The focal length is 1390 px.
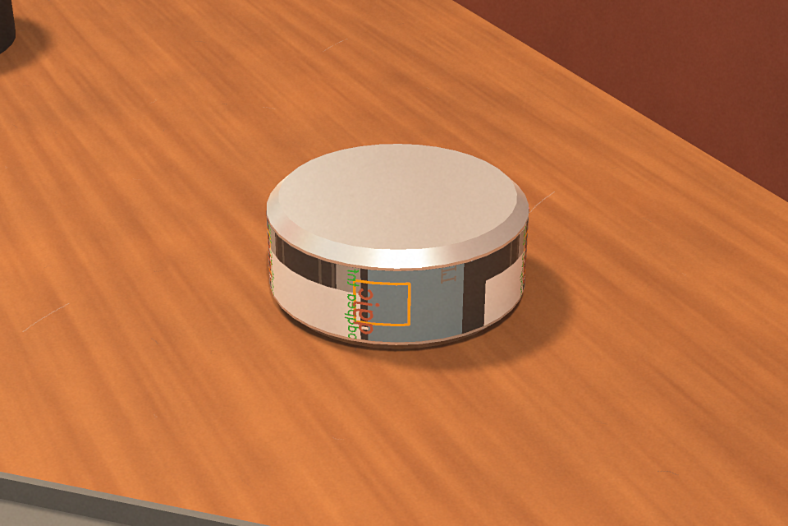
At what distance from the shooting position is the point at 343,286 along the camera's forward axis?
0.421m

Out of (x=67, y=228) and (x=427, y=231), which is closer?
(x=427, y=231)

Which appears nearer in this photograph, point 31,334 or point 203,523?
point 203,523

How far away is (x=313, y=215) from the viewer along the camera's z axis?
1.429ft

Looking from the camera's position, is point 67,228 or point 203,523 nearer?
point 203,523

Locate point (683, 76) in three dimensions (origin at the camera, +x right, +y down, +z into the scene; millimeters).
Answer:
(117, -75, 564)

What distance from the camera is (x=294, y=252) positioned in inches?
16.87

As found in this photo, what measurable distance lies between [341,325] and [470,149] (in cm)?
15.7

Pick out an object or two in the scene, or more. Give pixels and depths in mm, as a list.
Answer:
- can (397,245): 419 mm

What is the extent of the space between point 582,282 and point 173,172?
6.79 inches

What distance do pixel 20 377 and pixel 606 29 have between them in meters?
0.309

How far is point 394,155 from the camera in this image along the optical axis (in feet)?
1.558

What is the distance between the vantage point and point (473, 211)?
43.8cm

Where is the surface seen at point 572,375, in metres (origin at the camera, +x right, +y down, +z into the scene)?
(0.054, 0.034, 0.421)

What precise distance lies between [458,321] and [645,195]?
0.434ft

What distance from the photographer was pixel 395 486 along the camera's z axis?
0.373 m

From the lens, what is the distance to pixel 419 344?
1.408 ft

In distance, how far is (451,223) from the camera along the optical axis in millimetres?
431
